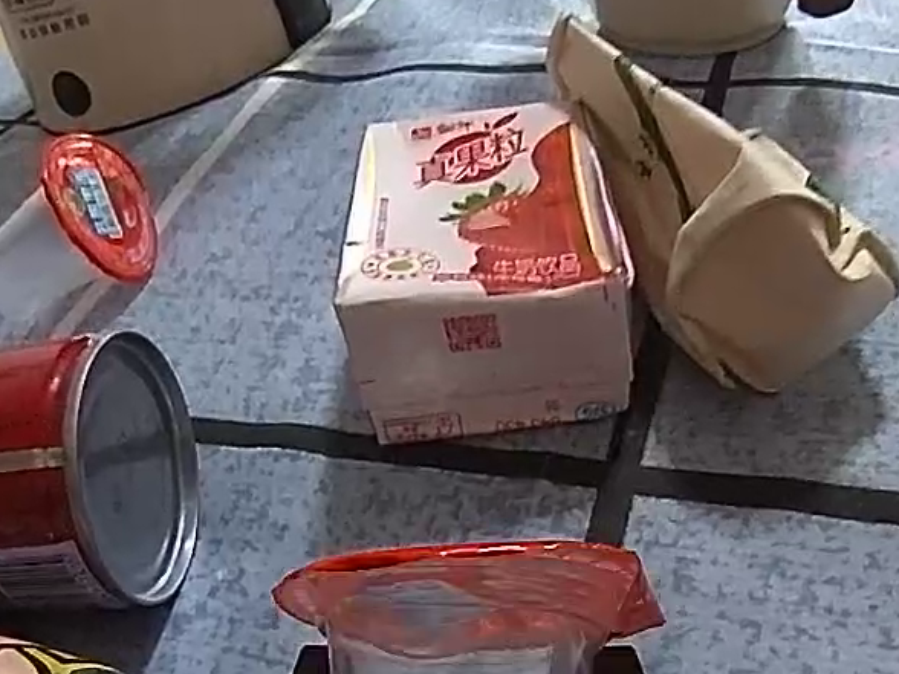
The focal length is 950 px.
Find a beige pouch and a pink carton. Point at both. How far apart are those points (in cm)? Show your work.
Beige pouch: at (726, 243), depth: about 15.6 cm
Pink carton: at (482, 274), depth: about 16.8 cm
Gap in the image plane: about 4.2 cm
Depth gap = 16.8 - 15.6 = 1.2 cm
Distance = sqrt(gap in the image plane^2 + depth gap^2) = sqrt(4.2^2 + 1.2^2) = 4.4 cm
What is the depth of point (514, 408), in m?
0.177
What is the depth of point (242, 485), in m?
0.191
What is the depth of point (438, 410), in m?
0.179
